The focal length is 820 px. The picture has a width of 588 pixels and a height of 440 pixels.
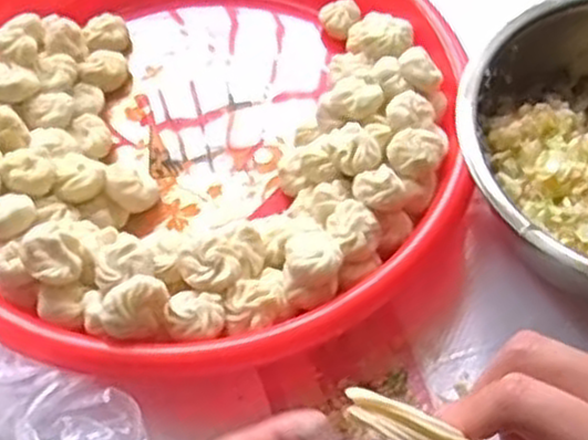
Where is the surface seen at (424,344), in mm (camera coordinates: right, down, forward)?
(67, 63, 405)

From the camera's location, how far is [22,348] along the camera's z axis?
0.387 metres

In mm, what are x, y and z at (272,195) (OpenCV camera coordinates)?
(-9, -13, 454)

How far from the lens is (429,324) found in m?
0.411

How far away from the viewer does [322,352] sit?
0.408 m

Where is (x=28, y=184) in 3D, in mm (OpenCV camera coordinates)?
(-127, -16, 426)

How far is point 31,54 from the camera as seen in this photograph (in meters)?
0.487

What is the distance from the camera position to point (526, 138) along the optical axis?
0.406 metres

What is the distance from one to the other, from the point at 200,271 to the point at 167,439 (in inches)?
3.15

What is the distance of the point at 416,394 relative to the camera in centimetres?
38.4

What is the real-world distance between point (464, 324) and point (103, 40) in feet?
0.914

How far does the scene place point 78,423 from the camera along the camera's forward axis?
1.194 feet

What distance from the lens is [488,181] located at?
1.215 ft

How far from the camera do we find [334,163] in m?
0.424

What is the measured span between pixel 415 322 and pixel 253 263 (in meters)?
0.087
